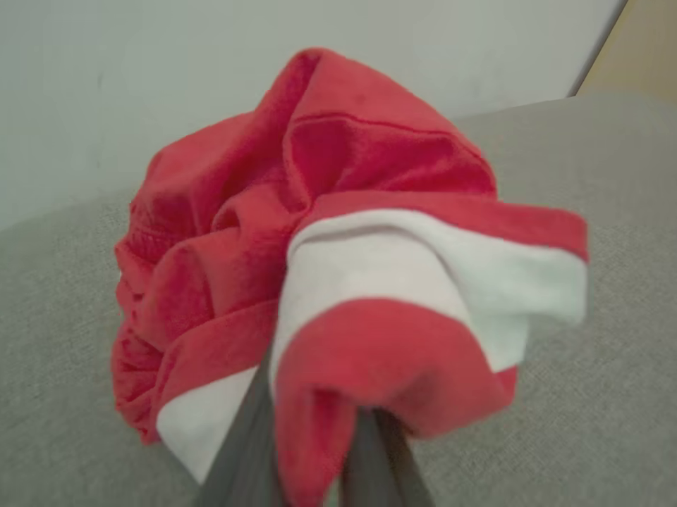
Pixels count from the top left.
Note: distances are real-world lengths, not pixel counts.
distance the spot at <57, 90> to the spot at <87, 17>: 7.8cm
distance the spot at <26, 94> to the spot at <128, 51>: 11.0cm
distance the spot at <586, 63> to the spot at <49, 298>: 112.0cm
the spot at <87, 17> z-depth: 32.3cm
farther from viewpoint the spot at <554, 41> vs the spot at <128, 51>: The spot at <554, 41>
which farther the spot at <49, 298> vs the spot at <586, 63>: The spot at <586, 63>
